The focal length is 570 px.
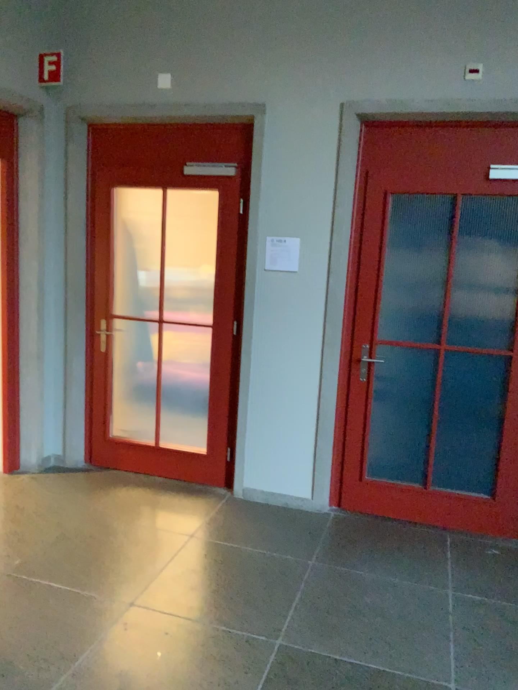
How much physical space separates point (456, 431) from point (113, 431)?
233cm

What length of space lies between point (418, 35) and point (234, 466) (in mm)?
2787

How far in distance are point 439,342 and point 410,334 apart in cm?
18

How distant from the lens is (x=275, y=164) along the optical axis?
11.4ft

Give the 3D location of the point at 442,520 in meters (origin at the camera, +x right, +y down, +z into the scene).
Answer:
(1.11, 1.11, 3.47)

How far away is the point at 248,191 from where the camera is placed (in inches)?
140

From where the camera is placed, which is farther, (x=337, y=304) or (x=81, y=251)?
(x=81, y=251)

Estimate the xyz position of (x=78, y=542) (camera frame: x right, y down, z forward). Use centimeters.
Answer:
(-94, 107, 302)

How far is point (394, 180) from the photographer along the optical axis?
130 inches

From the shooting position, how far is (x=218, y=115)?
3543 mm

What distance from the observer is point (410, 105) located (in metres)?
3.21

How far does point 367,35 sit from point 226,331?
1922mm

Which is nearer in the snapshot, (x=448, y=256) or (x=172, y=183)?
(x=448, y=256)

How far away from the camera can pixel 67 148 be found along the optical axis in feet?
12.7

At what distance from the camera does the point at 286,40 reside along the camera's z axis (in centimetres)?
335

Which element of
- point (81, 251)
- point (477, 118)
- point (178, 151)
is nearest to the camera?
point (477, 118)

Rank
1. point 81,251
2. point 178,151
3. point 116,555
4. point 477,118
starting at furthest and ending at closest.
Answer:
point 81,251
point 178,151
point 477,118
point 116,555

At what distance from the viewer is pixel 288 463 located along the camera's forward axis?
3.66 m

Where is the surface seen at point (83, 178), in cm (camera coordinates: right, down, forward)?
(-118, -108, 390)

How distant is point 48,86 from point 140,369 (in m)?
2.13

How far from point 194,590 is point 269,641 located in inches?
18.2

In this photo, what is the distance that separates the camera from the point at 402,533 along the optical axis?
3328 millimetres

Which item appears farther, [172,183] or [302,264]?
[172,183]
